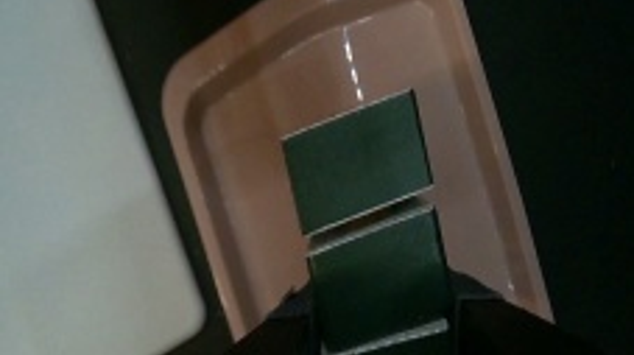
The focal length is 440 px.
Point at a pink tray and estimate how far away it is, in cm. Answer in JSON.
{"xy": [280, 54], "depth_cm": 21.1}
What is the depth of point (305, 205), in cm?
11.2
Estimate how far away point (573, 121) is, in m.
0.230
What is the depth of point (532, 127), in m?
0.228
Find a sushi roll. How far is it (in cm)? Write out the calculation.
Pixel: (372, 180)
Edge pixels: (316, 322), (454, 298)
Size in pixels = √((454 - 316)² + (322 - 298)²) = 140 px
Actual size ≈ 3.6 cm
Depth = focal length × actual size / size in pixels = 440 × 3.6 / 140 = 11.3 cm
